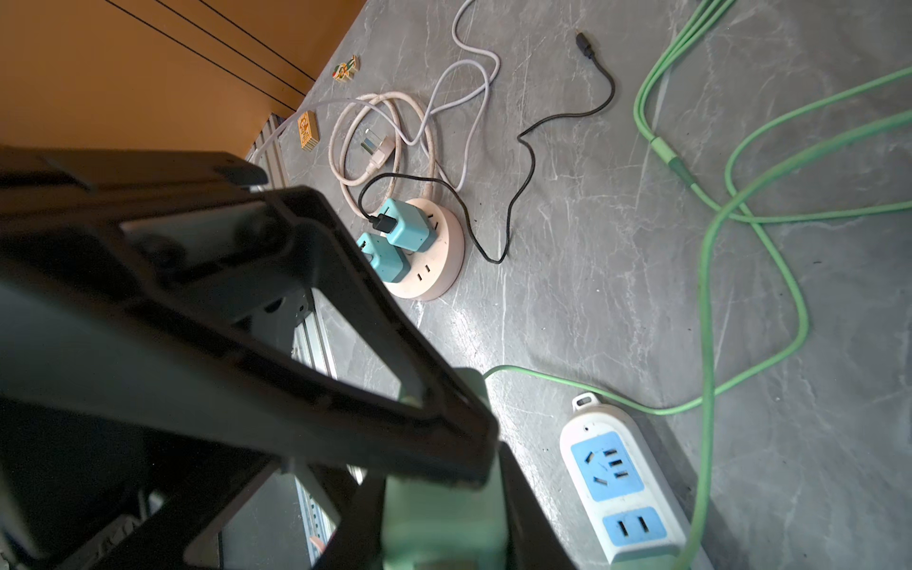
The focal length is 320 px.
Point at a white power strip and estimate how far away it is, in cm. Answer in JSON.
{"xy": [638, 519], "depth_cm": 19.9}
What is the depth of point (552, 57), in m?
0.301
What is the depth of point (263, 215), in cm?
8.1
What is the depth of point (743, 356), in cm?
20.1
